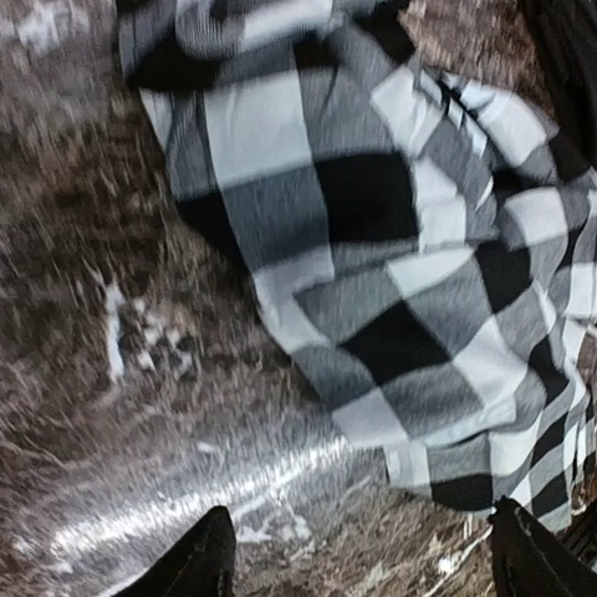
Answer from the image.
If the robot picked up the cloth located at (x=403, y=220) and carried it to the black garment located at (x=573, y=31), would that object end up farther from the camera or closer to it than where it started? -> farther
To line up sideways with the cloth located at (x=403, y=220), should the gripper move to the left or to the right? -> right
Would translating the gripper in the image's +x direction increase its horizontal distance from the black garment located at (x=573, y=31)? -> nope
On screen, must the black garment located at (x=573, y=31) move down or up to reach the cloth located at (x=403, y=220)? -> down
